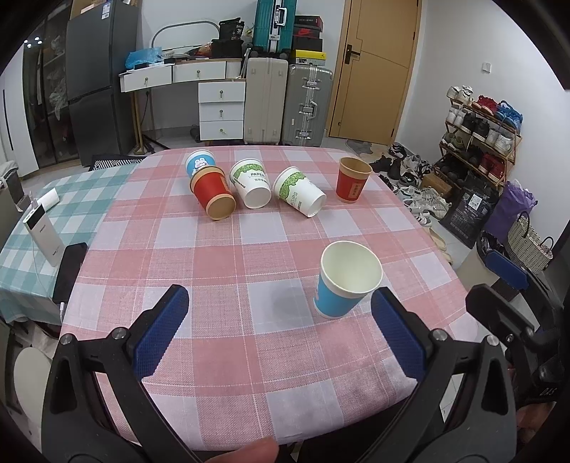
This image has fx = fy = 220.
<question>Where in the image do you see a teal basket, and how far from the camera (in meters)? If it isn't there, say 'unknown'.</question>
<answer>unknown</answer>
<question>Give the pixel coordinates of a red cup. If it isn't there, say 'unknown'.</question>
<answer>(352, 180)</answer>
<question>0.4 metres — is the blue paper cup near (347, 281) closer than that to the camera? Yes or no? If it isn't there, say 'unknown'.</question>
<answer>Yes</answer>
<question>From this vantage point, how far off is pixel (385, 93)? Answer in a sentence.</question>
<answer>The camera is 2.28 metres from pixel (385, 93).</answer>
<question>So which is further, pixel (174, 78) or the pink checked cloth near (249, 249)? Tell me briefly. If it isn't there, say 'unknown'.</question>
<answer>Pixel (174, 78), I'd say.</answer>
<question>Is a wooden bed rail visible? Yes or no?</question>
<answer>No</answer>
